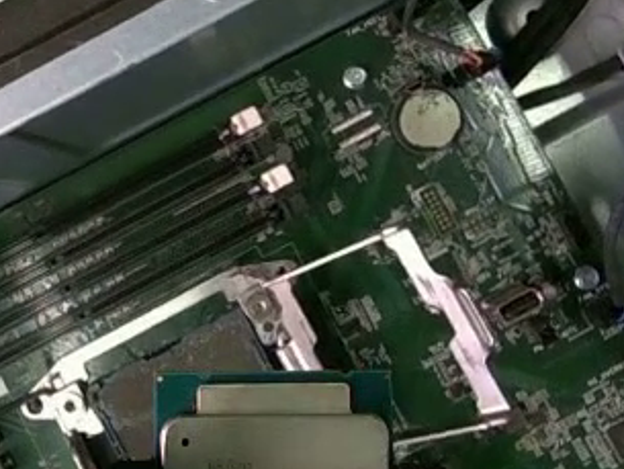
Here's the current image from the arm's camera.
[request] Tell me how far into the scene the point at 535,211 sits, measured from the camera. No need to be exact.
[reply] 11 inches
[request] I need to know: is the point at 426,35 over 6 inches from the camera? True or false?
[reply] true
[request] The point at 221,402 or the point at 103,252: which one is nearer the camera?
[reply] the point at 221,402
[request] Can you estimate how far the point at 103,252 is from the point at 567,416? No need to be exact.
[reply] 6 inches
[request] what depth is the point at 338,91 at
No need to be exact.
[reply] 11 inches
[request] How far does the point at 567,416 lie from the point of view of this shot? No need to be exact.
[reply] 11 inches
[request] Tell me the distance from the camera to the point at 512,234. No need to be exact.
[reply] 11 inches
